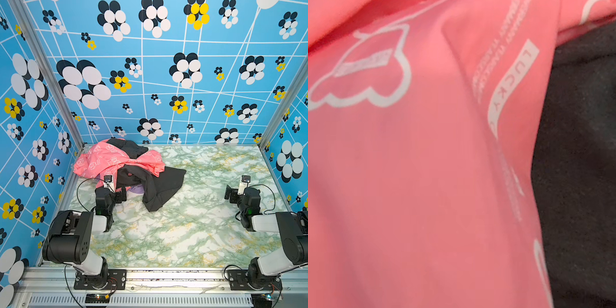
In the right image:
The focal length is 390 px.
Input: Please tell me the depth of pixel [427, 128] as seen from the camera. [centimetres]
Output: The distance between the camera and pixel [427, 128] comes out to 8.4 centimeters.
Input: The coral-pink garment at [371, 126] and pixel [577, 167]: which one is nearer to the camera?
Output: Measured from the camera, the closer of the coral-pink garment at [371, 126] and pixel [577, 167] is the coral-pink garment at [371, 126].
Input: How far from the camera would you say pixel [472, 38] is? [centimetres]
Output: From the lens, pixel [472, 38] is about 9.8 centimeters away.
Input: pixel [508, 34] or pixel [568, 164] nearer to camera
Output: Of pixel [508, 34] and pixel [568, 164], the shallower in depth is pixel [508, 34].
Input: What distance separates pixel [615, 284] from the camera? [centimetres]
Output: The camera is separated from pixel [615, 284] by 11.9 centimeters.
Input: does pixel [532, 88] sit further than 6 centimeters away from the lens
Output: yes
